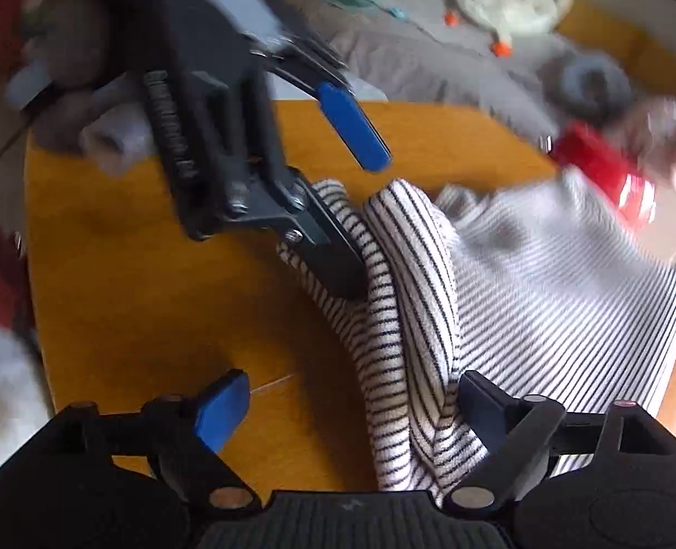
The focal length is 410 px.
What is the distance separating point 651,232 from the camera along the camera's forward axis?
2.556 feet

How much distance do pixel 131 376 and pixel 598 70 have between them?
1.65m

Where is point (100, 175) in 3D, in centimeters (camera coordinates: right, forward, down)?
(-15.9, 23.7, -6.6)

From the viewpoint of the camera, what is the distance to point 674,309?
0.23 m

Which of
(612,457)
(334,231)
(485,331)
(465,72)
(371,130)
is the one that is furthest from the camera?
(465,72)

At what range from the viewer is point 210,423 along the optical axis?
9.9 cm

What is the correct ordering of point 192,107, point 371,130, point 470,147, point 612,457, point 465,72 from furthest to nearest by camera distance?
1. point 465,72
2. point 470,147
3. point 371,130
4. point 192,107
5. point 612,457

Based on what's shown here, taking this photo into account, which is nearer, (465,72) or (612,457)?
(612,457)

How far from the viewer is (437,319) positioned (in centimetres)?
14.4

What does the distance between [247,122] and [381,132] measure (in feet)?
0.99

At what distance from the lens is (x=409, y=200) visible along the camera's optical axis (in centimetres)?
15.9

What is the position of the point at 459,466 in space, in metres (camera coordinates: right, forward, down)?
(0.045, 0.138, 0.072)

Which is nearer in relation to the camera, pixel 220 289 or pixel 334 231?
pixel 334 231

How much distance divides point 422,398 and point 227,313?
0.10 meters

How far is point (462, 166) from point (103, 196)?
33.2cm

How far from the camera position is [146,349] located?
164mm

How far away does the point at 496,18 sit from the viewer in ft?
4.59

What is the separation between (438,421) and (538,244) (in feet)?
0.56

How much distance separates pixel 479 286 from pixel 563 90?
148.7 centimetres

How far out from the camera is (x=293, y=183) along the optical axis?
12.6cm

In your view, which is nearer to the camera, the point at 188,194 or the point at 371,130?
the point at 188,194

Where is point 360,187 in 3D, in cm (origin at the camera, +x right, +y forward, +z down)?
(1.6, 30.7, -6.6)

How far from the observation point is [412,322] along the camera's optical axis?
14.6 cm
